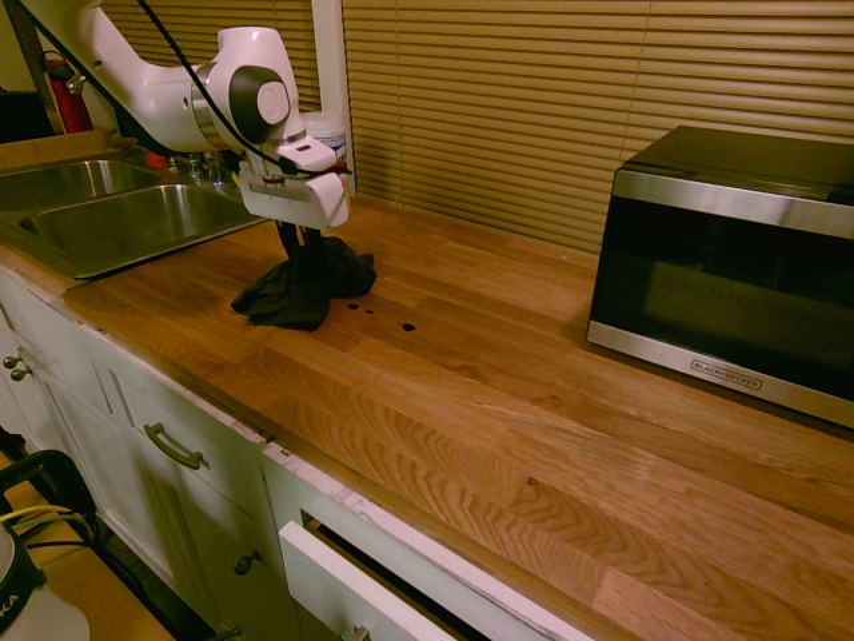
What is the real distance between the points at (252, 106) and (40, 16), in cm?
18.9
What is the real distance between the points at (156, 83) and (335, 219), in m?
0.248
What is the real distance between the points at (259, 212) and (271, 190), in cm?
5.9
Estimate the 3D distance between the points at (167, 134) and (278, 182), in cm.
15.0
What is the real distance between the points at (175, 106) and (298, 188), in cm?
17.5
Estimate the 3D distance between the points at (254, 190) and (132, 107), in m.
0.217
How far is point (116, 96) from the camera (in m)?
0.565
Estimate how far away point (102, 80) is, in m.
0.542
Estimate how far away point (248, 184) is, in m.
0.779
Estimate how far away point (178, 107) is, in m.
0.577
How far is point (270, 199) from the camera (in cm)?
76.2
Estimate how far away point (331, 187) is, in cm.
68.6
